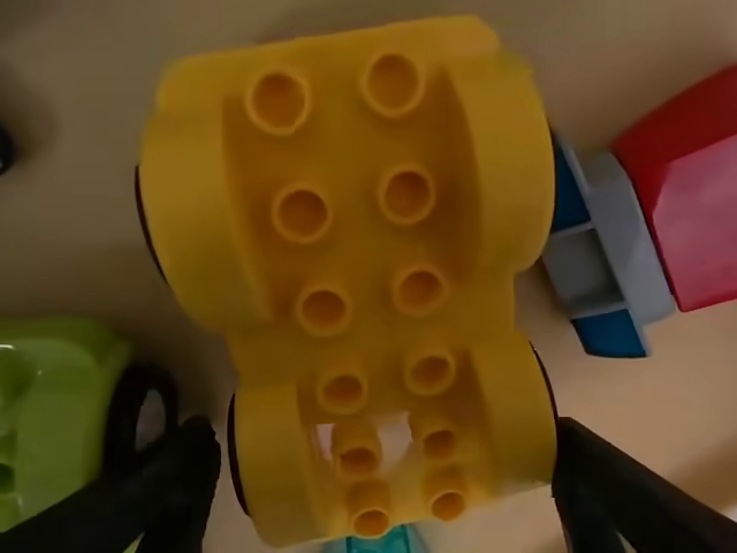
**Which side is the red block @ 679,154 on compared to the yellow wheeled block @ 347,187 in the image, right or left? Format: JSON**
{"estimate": "right"}

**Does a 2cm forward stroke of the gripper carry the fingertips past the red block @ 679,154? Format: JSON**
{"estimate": true}

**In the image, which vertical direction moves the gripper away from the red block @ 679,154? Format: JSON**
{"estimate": "down"}

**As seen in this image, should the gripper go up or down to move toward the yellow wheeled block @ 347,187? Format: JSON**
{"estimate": "up"}

